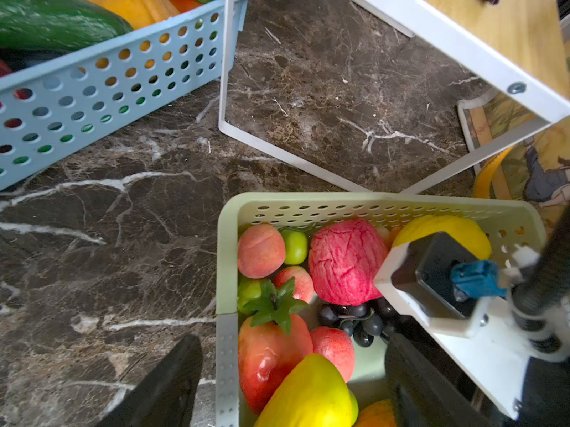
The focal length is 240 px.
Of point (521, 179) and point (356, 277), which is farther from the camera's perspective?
point (521, 179)

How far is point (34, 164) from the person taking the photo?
7.14 inches

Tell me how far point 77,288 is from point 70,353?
0.041 meters

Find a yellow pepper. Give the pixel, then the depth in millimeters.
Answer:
[308,395], 126 millimeters

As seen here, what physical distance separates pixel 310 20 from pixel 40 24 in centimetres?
29.0

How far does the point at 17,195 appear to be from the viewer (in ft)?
0.612

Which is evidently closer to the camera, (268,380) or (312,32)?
(268,380)

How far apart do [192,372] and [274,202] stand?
0.094m

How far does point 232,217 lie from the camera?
0.142 m

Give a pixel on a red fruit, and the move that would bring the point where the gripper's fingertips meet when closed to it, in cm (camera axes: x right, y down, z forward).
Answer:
(346, 260), offset (4.3, -1.9, 8.2)

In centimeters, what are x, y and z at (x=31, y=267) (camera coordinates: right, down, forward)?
(-18.3, 3.6, 17.8)

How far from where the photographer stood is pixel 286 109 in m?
0.274

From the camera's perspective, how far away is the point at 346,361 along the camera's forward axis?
0.179 m

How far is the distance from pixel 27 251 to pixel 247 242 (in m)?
0.160

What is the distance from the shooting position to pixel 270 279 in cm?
20.4

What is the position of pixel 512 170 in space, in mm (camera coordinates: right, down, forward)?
(304, -53, 308)

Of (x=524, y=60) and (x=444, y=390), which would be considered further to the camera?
(x=524, y=60)

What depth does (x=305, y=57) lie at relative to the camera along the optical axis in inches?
11.86

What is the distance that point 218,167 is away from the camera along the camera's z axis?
9.24 inches
